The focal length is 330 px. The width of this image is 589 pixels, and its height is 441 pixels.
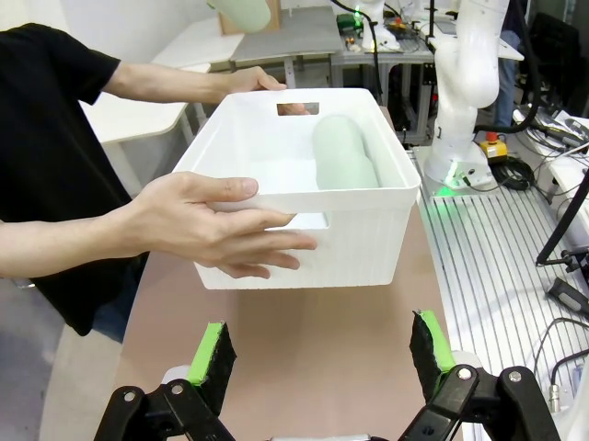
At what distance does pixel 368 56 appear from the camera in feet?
5.704

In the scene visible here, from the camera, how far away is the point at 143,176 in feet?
7.210

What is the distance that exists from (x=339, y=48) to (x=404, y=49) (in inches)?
16.74

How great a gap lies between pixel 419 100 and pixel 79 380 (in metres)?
2.643

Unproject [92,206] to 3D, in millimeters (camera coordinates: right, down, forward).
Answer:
(-412, -43, 586)

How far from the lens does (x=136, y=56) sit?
6.366ft

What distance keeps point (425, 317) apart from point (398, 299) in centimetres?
47.9

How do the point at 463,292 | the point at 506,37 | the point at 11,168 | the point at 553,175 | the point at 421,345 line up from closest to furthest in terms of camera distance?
the point at 421,345 < the point at 11,168 < the point at 463,292 < the point at 553,175 < the point at 506,37

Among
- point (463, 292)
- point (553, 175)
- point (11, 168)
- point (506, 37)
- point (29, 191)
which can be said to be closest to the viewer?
point (11, 168)

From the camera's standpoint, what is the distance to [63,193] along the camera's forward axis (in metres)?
0.503

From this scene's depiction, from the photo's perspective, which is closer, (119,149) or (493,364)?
(493,364)

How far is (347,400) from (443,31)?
2.262 metres

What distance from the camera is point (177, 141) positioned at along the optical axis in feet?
8.904

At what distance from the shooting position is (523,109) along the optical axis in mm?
1011

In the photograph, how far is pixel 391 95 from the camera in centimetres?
221.0

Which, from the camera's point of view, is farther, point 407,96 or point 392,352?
point 407,96

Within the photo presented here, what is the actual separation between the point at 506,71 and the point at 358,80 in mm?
1244

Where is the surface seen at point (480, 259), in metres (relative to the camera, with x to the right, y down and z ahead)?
(0.464, 0.081, 0.755)

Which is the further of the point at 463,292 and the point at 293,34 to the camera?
the point at 293,34

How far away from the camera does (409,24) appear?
202.3 centimetres

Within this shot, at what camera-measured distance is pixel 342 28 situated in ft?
6.912

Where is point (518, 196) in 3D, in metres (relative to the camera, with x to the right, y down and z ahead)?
(0.690, -0.098, 0.879)

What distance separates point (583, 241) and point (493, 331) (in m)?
0.458
